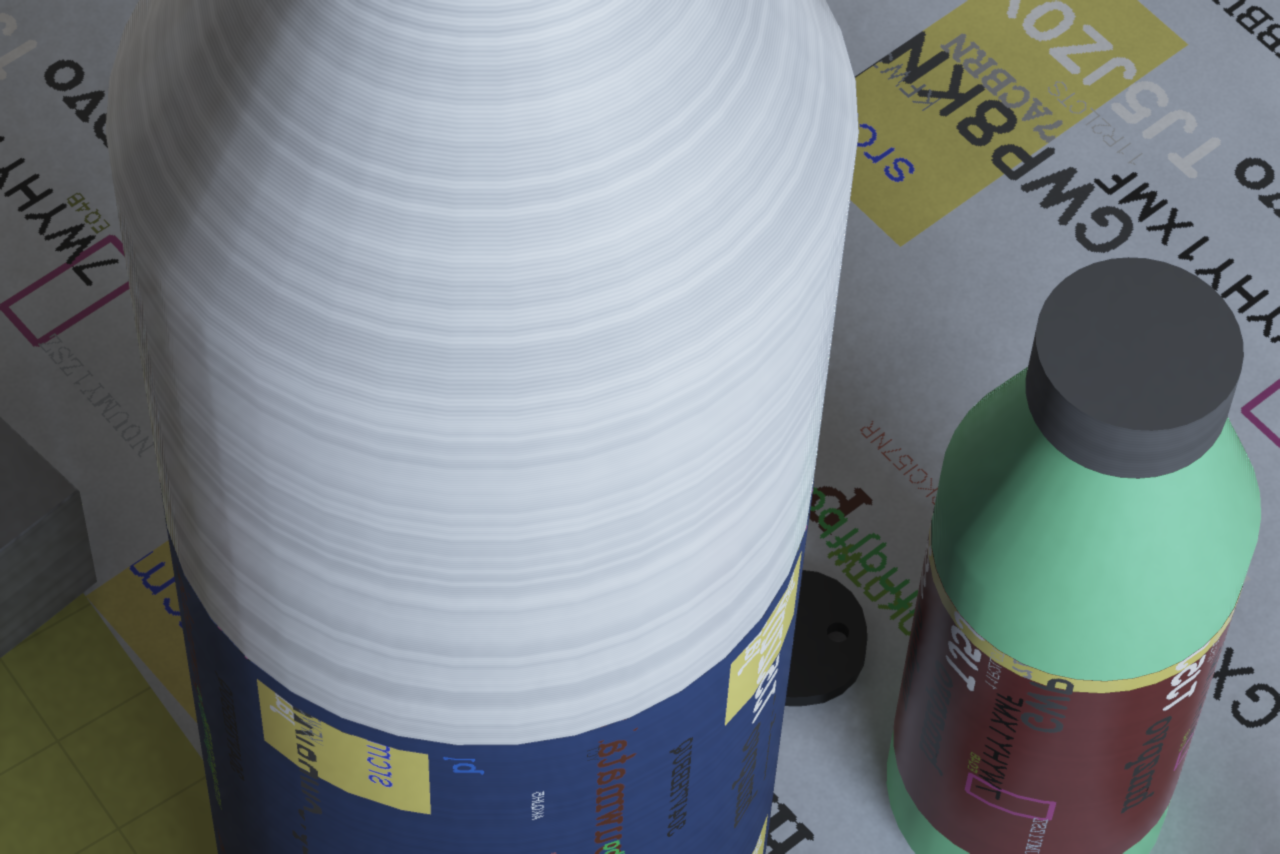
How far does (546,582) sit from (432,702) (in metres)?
0.033

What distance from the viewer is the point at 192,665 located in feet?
1.687

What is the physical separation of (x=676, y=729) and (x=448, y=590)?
5.8cm

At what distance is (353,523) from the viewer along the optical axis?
16.97 inches

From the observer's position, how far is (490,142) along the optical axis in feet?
1.282

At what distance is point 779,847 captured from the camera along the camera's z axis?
639 millimetres

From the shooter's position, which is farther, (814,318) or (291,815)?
(291,815)

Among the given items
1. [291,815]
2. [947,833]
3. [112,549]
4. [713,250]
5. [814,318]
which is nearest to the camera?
[713,250]

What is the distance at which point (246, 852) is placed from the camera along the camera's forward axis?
54.0 cm

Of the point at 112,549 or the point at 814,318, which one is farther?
the point at 112,549

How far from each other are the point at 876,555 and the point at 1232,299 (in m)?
0.091

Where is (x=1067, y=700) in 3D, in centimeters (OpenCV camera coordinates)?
(6.6, 4.2, 57.0)

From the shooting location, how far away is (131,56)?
426 millimetres

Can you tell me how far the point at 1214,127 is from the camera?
726 mm

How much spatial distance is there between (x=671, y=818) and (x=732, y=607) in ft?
0.165

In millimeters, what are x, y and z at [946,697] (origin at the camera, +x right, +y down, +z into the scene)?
(49, 43, 591)

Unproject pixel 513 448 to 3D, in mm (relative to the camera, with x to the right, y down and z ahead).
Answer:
(-14, 2, 413)

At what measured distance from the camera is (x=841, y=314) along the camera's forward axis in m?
0.699

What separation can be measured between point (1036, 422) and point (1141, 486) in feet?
0.059

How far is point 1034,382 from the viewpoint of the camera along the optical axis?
53.3 centimetres

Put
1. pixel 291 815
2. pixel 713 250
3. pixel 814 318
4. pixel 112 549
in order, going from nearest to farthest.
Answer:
pixel 713 250
pixel 814 318
pixel 291 815
pixel 112 549

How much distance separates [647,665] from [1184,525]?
112 mm
